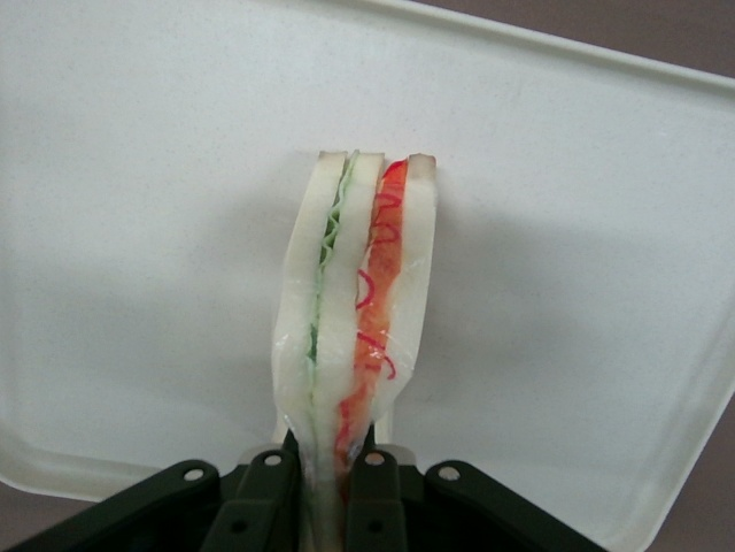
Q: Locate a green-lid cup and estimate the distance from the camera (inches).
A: I don't see any green-lid cup in this image.
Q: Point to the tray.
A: (x=597, y=230)
